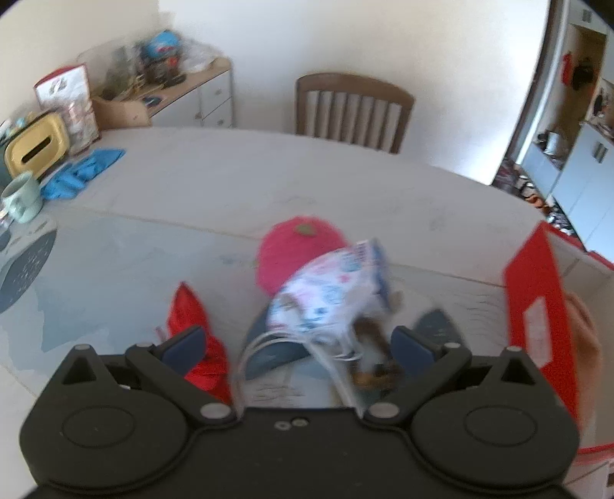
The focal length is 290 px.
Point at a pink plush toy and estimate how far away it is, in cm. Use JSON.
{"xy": [299, 240], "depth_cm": 24.1}
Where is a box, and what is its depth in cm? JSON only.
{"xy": [532, 316], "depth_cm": 21.4}
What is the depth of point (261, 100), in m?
1.050
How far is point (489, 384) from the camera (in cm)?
6.3
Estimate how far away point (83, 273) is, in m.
0.285
